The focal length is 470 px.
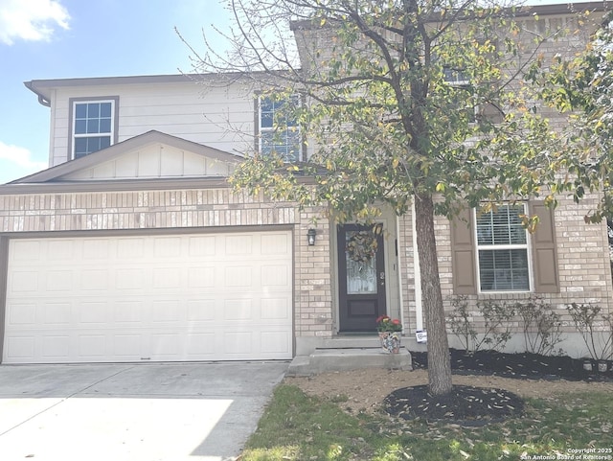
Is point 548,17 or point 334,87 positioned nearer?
point 334,87

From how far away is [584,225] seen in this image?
27.5ft

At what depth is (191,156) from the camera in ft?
29.4

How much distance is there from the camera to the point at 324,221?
335 inches

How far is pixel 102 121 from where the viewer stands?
11102mm

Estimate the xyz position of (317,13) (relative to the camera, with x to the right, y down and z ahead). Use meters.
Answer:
(0.13, -2.57, 5.64)

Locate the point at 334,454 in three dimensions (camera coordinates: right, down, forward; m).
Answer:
(0.25, 1.97, 4.16)

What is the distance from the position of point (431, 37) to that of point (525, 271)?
4797 millimetres

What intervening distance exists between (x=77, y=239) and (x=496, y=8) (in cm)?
787

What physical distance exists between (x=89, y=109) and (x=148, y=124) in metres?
1.50

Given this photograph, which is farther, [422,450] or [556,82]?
[556,82]

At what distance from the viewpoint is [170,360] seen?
28.3 feet

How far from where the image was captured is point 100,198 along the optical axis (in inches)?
345

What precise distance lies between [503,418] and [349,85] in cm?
437

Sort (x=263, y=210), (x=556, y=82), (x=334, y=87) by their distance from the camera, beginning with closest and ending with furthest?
(x=556, y=82)
(x=334, y=87)
(x=263, y=210)

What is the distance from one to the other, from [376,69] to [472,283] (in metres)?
4.41

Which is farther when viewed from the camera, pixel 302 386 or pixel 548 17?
pixel 548 17

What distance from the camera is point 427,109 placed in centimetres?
533

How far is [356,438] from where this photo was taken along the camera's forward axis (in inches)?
181

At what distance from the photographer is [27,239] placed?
29.4ft

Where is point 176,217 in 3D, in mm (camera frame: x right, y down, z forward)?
(-2367, -245, 8656)

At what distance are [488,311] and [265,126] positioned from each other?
609 centimetres

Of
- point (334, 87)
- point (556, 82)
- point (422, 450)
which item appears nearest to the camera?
point (422, 450)
